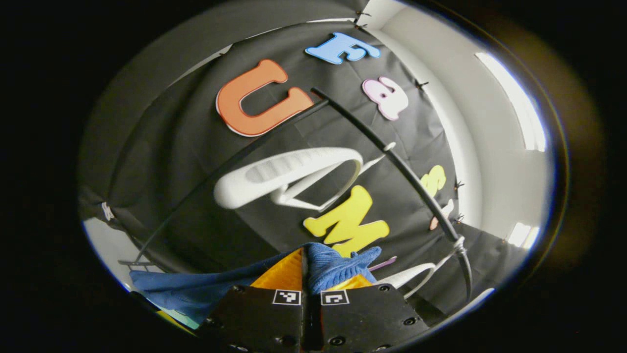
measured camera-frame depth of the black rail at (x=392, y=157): 22.5 centimetres.
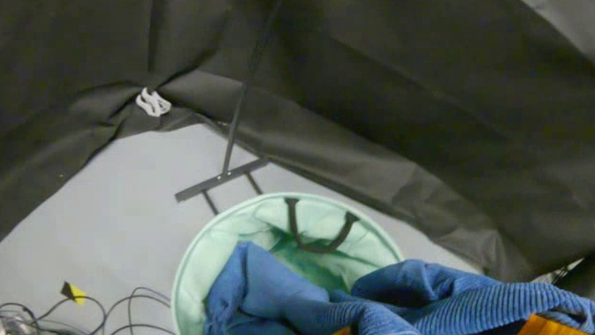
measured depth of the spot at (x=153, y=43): 70.8 centimetres.
